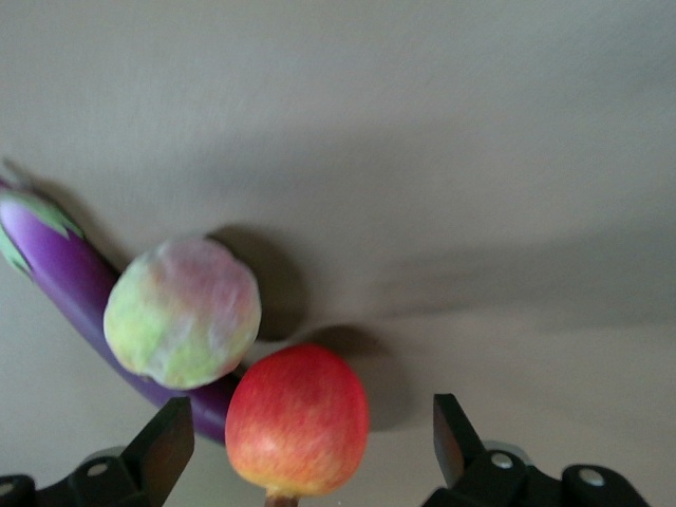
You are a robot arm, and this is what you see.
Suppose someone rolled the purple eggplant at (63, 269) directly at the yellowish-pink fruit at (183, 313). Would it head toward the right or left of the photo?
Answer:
Right.
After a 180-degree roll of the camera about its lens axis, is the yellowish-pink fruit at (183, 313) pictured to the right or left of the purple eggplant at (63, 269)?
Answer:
Left.
